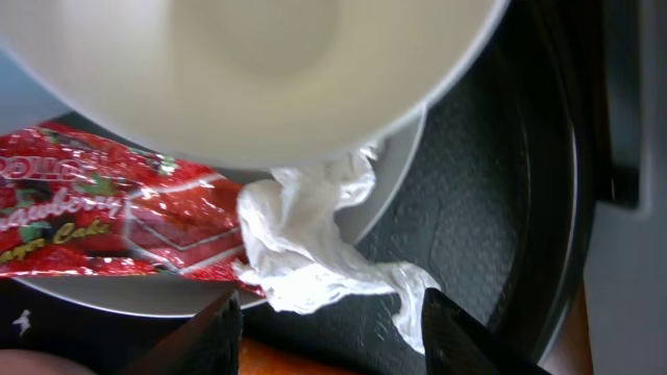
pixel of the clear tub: no clear tub in view
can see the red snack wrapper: true
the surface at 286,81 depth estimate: 127 mm
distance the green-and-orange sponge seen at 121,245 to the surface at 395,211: not in the image
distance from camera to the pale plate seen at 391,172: 138 mm
